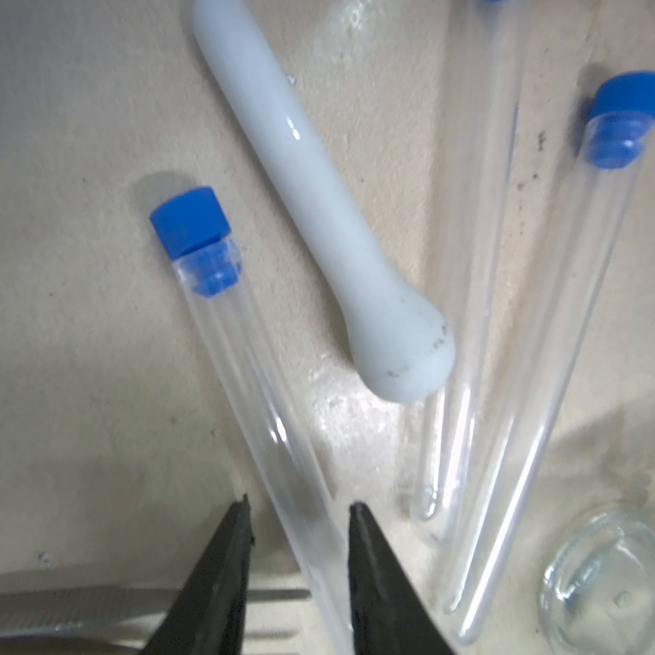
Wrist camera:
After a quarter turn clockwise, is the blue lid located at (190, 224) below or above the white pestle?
above
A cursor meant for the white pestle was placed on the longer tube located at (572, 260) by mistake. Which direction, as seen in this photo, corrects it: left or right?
left
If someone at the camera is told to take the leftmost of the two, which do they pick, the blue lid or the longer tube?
the blue lid
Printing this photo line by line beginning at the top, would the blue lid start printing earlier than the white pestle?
yes
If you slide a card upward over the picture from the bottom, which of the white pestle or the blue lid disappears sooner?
the white pestle
